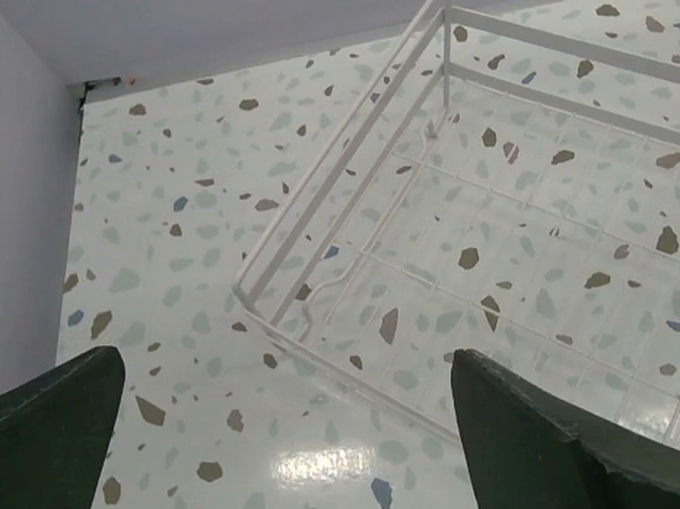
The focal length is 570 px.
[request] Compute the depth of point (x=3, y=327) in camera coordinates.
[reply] Somewhere near 45.0 cm.
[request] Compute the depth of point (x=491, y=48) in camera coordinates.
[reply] Somewhere near 52.0 cm.
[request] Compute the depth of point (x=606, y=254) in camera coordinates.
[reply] Somewhere near 42.2 cm.
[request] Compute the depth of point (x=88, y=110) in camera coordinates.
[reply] Somewhere near 57.2 cm.
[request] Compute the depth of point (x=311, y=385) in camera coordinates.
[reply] Somewhere near 41.5 cm.
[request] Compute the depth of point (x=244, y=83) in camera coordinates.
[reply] Somewhere near 55.2 cm.
